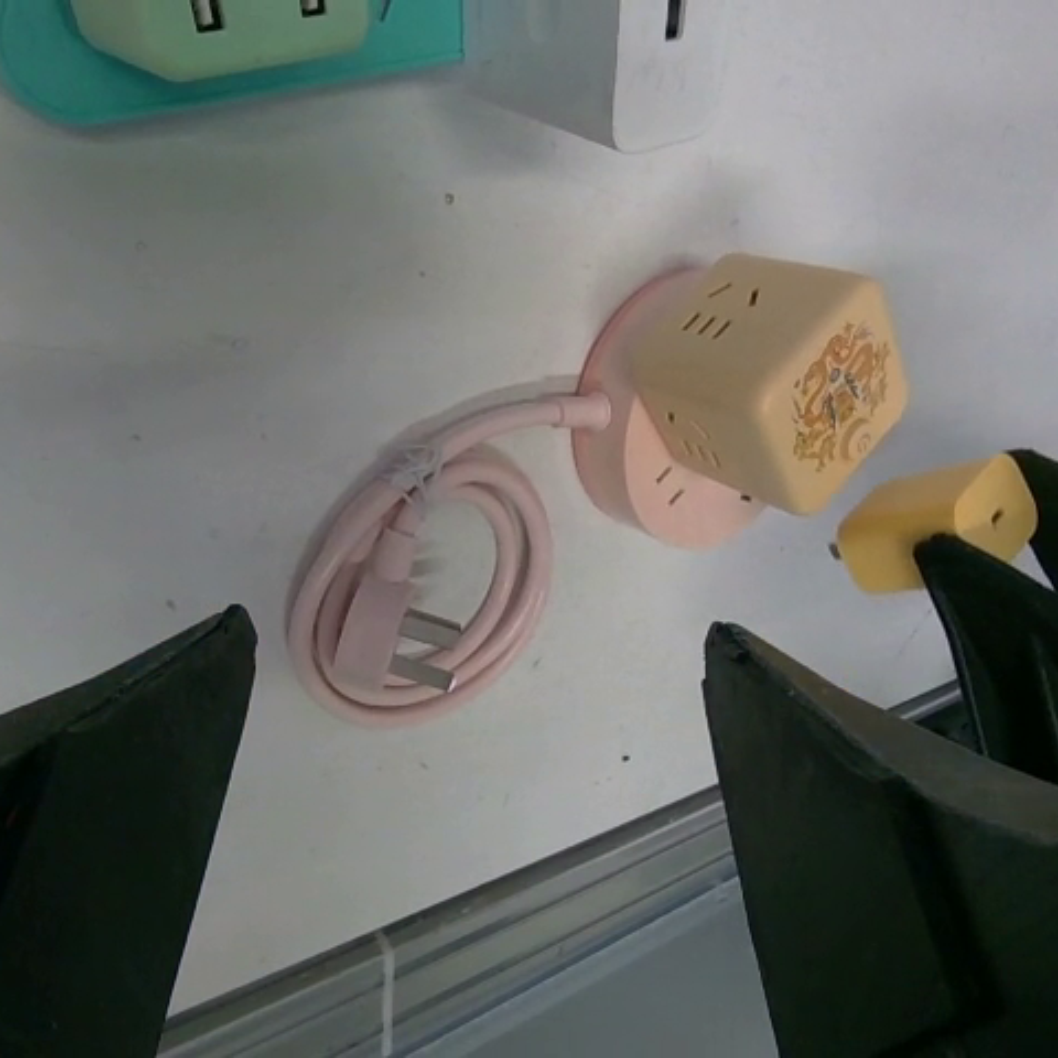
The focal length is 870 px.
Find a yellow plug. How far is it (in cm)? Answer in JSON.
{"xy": [981, 505], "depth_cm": 25.0}
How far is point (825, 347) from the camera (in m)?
0.237
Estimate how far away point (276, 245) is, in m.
0.228
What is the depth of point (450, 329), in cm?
26.8
